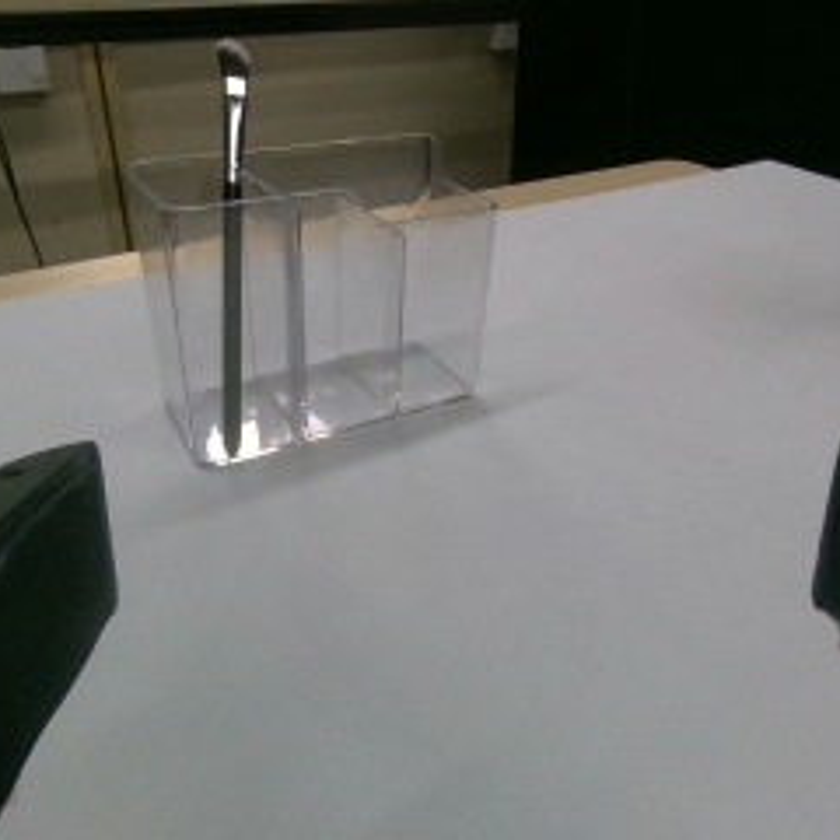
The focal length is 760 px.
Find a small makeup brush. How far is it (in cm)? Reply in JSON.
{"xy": [232, 50], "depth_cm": 28.2}
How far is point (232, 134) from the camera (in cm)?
28.4
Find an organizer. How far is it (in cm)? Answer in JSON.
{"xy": [365, 236], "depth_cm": 26.9}
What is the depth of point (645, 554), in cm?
25.8
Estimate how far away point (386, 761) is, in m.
0.192
